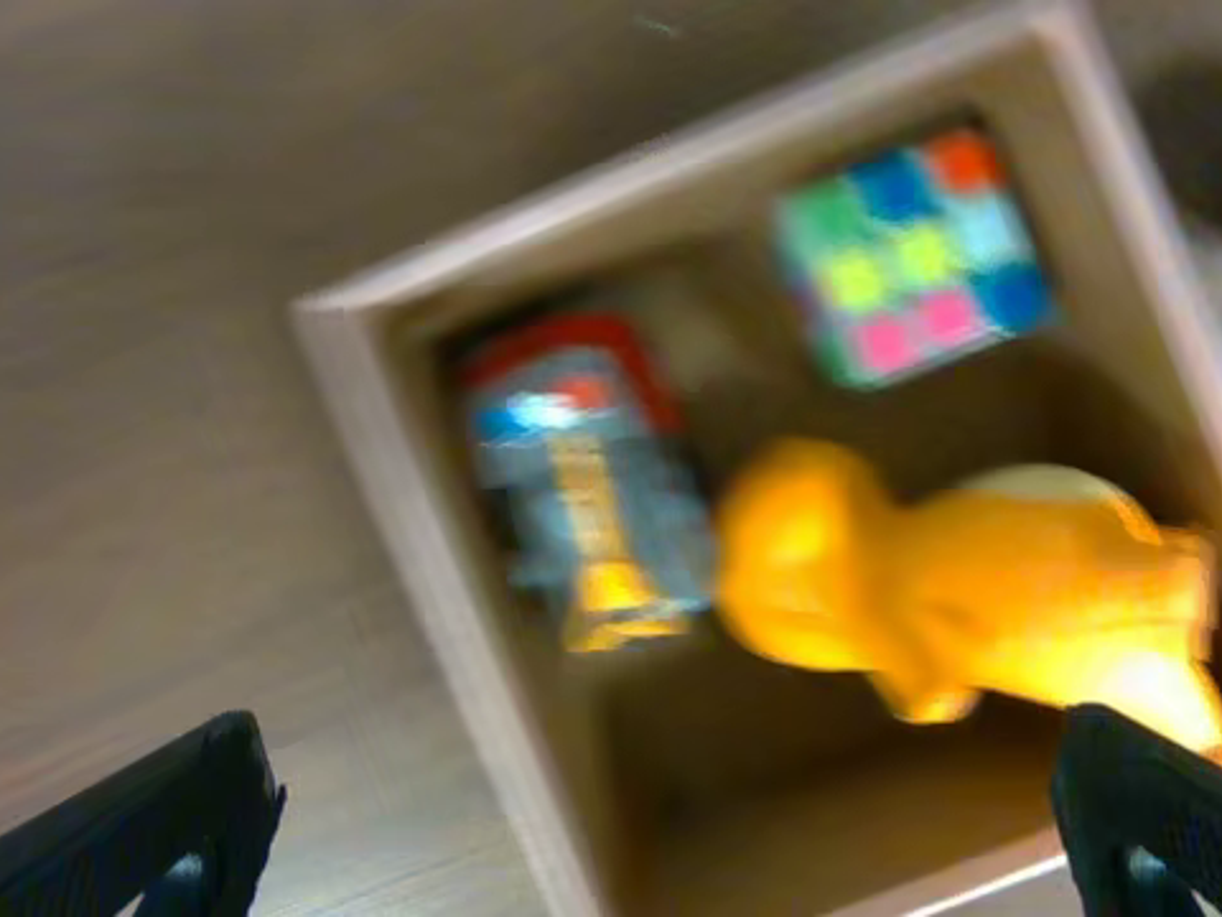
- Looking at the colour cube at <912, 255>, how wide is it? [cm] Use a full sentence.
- The width across the colour cube at <912, 255> works out to 6.3 centimeters.
